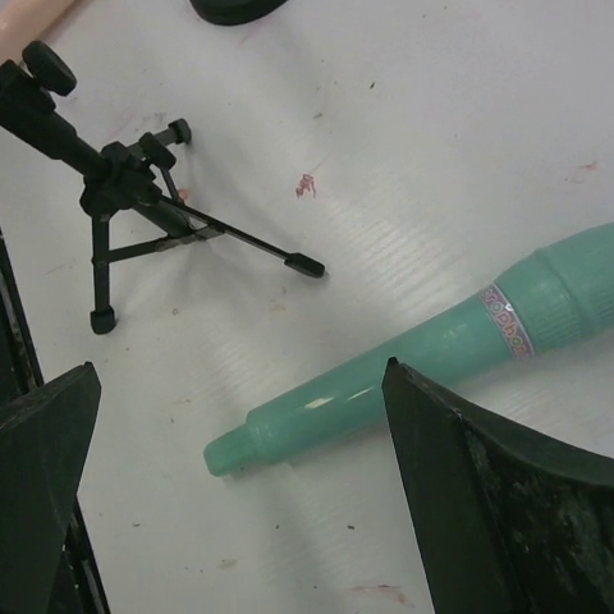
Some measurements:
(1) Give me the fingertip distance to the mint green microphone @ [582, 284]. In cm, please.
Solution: 15.5 cm
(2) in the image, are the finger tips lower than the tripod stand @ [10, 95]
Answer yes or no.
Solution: Yes
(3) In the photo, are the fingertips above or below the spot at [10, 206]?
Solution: Below
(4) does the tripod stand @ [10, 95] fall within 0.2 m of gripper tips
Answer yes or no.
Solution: Yes
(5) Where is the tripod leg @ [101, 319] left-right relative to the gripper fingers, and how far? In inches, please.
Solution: 3.9 in to the left
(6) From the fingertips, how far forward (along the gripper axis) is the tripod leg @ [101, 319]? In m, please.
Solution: 0.132 m
